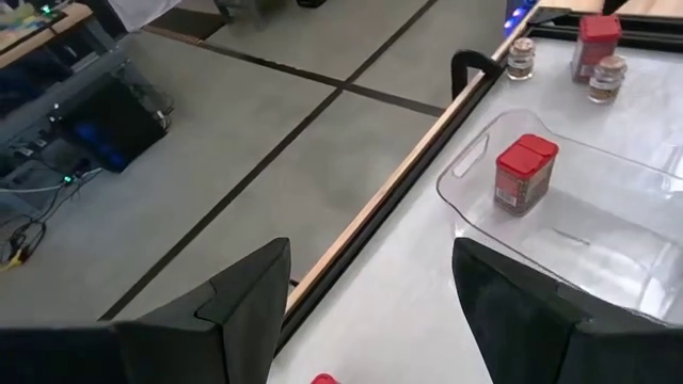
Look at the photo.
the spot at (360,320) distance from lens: 44.2cm
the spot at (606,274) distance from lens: 39.0cm
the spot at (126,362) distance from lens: 3.6cm
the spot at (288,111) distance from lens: 238.7cm
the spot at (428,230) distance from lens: 49.2cm
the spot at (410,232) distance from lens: 49.9cm
